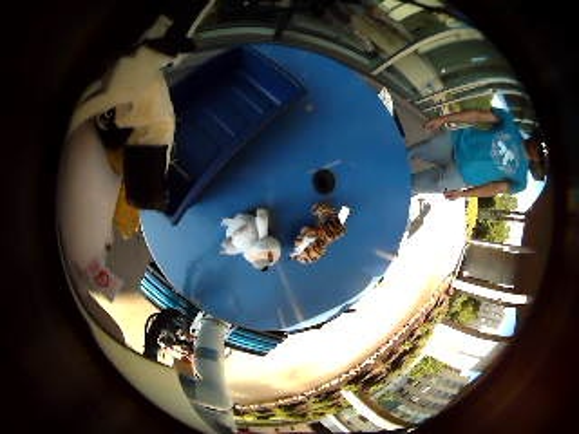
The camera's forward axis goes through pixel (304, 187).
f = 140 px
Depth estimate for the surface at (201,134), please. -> 26.2cm
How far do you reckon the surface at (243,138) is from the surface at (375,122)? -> 52.8cm
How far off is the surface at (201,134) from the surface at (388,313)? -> 390.9cm
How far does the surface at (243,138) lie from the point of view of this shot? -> 21.8cm
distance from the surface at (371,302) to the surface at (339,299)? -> 218.5cm
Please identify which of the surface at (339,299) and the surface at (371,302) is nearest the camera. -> the surface at (339,299)
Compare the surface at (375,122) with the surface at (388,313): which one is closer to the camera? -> the surface at (375,122)
